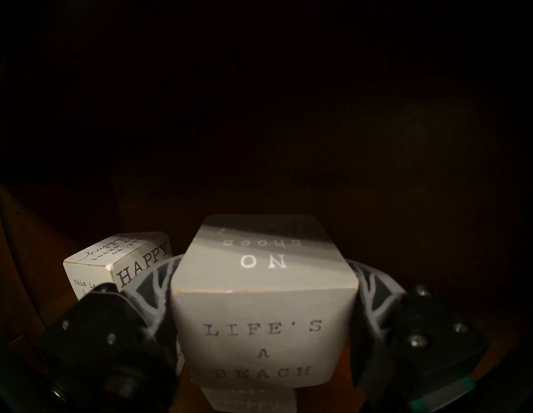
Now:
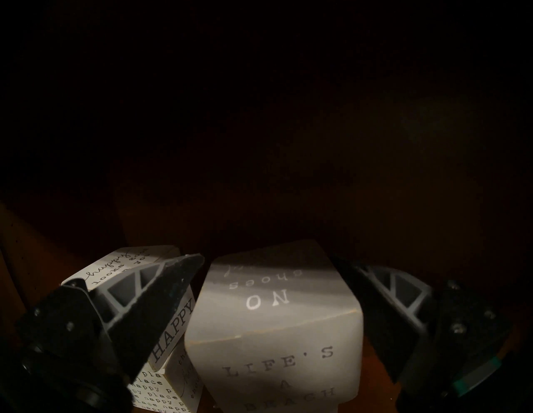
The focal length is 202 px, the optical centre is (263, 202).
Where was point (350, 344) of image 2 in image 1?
moved
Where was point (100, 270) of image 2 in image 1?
[98, 250]
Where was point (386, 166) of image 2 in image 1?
[361, 167]
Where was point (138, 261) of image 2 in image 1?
[131, 243]
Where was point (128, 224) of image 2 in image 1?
[127, 215]
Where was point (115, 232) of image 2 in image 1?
[114, 223]
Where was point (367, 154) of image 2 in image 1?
[343, 156]
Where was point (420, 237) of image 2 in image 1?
[393, 235]
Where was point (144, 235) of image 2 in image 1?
[141, 227]
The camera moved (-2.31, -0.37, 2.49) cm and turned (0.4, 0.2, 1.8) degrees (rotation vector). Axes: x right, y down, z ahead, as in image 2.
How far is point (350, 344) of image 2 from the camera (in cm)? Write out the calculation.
Same point in image 1: it moved, so can't triangulate
Depth by eye ~ 7.6 cm
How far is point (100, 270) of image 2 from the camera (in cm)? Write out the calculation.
Same point in image 1: (98, 250)
Lens distortion: too large to triangulate
Depth by eye ~ 14.8 cm
